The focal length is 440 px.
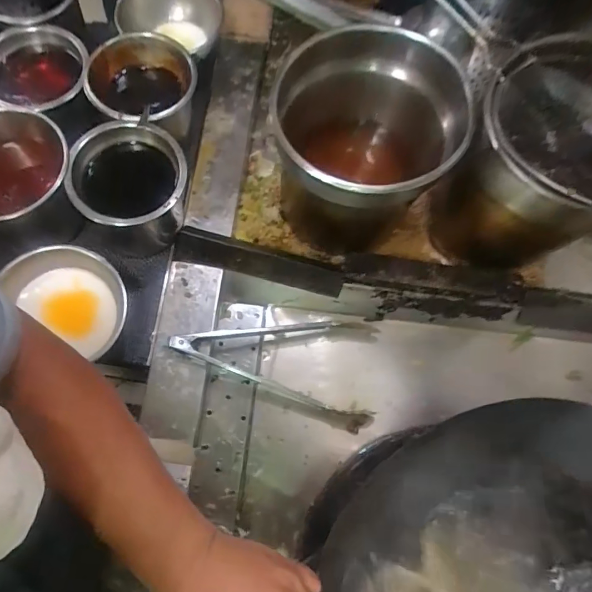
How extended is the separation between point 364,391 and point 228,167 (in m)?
0.40

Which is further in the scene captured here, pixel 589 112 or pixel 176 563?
pixel 589 112

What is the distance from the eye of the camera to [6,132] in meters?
0.61

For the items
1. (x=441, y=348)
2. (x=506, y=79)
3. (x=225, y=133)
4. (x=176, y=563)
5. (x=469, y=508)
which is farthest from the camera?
(x=225, y=133)

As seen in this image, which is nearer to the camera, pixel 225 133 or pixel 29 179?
pixel 29 179

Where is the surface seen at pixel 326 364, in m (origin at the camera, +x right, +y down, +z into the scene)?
(0.041, 0.103, 0.643)

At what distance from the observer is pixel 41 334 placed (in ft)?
1.00

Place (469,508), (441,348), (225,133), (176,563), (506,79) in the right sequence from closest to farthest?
(176,563), (469,508), (506,79), (441,348), (225,133)

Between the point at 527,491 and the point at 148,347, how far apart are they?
499mm

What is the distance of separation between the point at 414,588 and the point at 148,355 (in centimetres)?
42.8

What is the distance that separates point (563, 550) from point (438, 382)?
9.30 inches

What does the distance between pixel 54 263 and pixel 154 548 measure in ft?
1.39

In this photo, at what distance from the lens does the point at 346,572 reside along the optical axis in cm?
42.1

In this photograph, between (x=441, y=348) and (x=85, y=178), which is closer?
(x=85, y=178)

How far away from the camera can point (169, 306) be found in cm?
62.7

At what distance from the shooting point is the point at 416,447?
0.46m

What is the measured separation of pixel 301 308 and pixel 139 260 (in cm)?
25.3

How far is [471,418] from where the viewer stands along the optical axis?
1.492 feet

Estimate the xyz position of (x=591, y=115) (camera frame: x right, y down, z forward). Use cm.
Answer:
(33.1, -20.1, 58.4)

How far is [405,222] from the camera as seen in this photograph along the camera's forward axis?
746 mm

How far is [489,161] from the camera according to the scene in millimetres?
584

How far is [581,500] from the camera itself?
0.51 m

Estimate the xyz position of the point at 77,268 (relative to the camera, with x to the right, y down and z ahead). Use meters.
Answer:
(-0.300, -0.036, 0.572)
